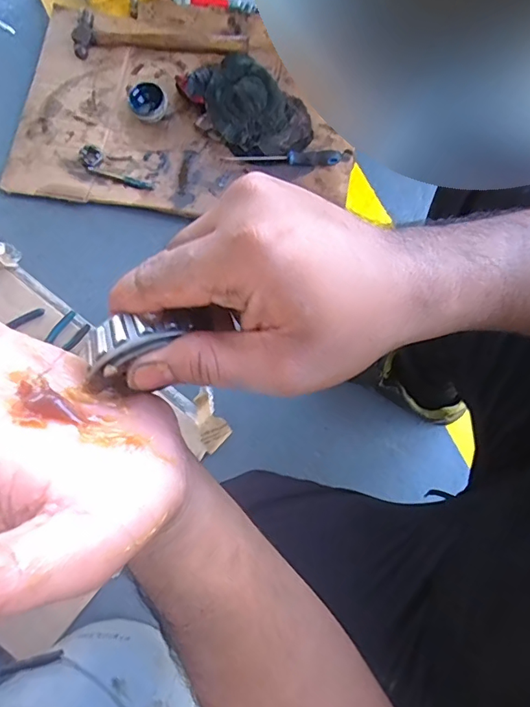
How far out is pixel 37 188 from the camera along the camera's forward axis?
91.9 cm

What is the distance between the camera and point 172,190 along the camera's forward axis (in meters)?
0.884

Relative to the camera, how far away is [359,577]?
0.484m

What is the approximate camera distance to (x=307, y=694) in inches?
9.26

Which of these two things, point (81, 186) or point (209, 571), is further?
point (81, 186)

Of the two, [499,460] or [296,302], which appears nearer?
[296,302]

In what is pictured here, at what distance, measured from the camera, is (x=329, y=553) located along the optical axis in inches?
19.92

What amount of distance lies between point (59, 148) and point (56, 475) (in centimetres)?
95.6

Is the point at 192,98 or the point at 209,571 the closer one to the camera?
the point at 209,571

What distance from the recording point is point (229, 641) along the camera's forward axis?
215mm

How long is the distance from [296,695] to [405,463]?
23.39 inches

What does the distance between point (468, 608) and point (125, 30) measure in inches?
44.63

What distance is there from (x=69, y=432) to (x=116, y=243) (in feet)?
2.499

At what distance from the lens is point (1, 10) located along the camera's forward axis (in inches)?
41.63

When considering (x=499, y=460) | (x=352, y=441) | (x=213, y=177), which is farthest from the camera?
(x=213, y=177)

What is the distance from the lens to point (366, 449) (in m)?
0.796

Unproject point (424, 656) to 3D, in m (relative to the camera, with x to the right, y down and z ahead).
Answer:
(0.141, 0.267, 0.426)

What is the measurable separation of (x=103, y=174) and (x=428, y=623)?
2.897ft

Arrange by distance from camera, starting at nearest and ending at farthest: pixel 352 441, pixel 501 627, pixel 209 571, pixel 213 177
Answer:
pixel 209 571 → pixel 501 627 → pixel 352 441 → pixel 213 177

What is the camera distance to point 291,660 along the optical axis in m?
0.233

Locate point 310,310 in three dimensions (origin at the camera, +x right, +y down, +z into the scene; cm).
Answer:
(1.6, -1.6, 17.1)

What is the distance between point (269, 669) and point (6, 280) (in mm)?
851

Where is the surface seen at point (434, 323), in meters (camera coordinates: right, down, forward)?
(0.073, -0.013, 0.207)
